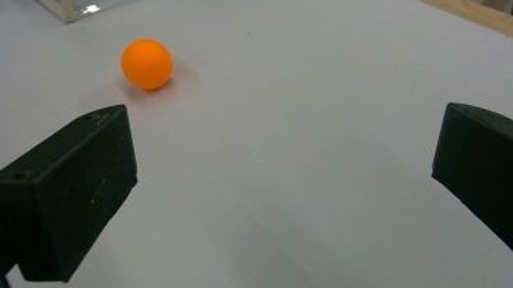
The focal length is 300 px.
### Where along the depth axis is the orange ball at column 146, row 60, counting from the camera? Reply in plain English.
The z-distance from the camera to the orange ball at column 146, row 60 is 23.5 centimetres.

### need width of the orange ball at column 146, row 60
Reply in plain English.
Edge to edge, the orange ball at column 146, row 60 spans 3.8 centimetres.

